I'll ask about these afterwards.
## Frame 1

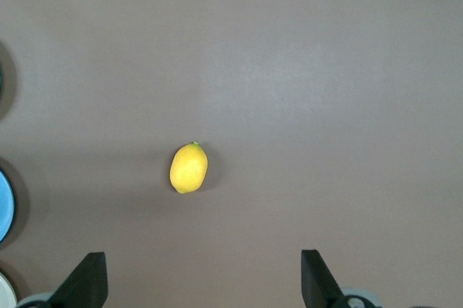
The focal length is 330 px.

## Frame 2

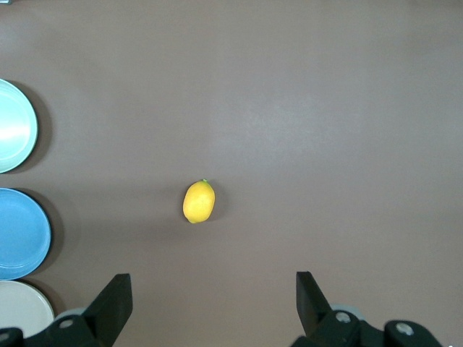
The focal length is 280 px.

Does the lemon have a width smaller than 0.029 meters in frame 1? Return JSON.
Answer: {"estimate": false}
